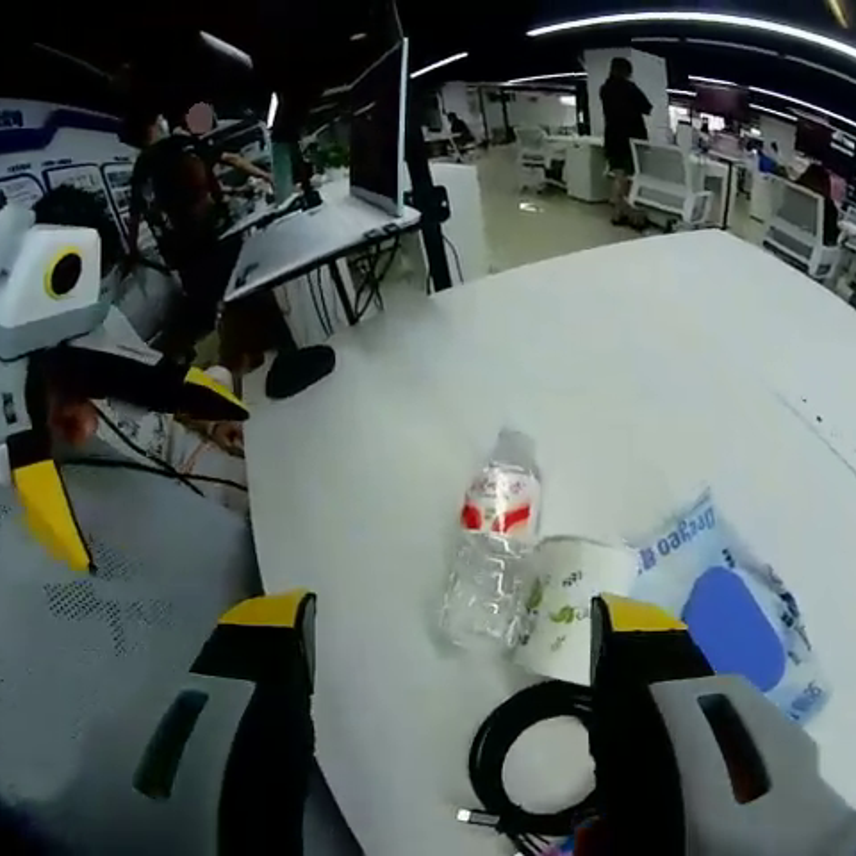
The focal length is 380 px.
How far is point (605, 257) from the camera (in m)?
0.594
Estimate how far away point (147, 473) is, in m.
0.237
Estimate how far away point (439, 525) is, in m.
0.294
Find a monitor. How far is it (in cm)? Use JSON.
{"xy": [370, 170], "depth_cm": 46.8}
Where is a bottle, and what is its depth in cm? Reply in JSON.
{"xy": [480, 616], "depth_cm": 23.1}
